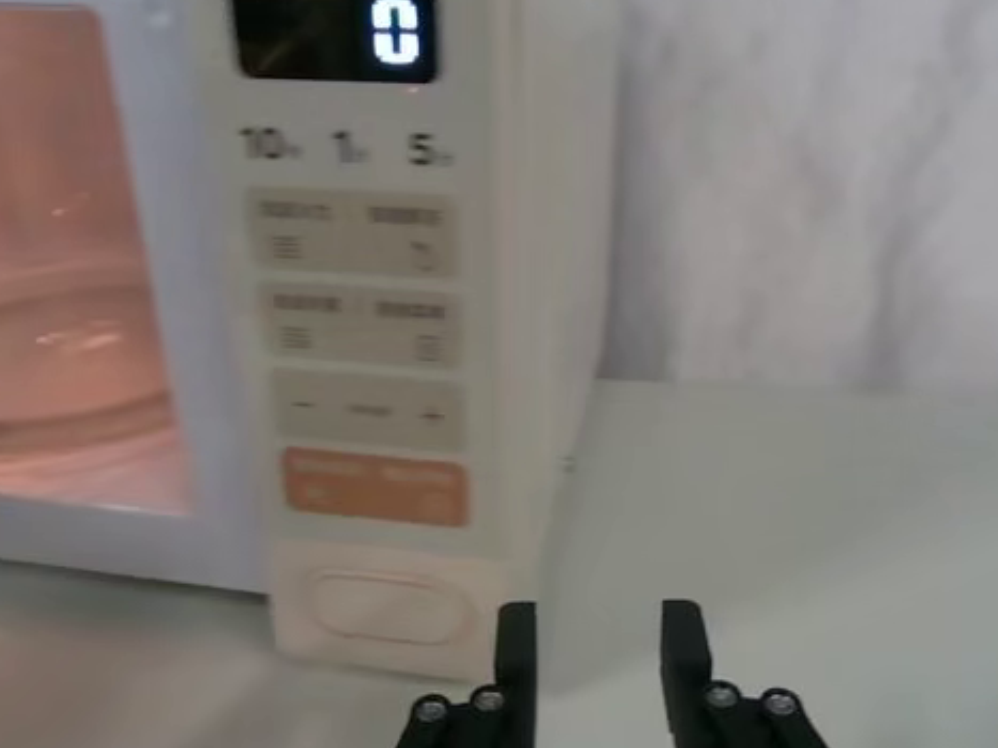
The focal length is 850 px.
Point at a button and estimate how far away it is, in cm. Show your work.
Location: (325, 407)
Opposite edges: (274, 401), (463, 419)
Apparent size = sqrt((463 - 274)^2 + (419 - 401)^2) = 190 px
Physical size: about 5.7 cm
Depth = focal length * physical size / apparent size = 850 * 5.7 / 190 = 25.5 cm
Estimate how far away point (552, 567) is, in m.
0.355
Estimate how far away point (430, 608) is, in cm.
27.2
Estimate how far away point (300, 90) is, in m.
0.209
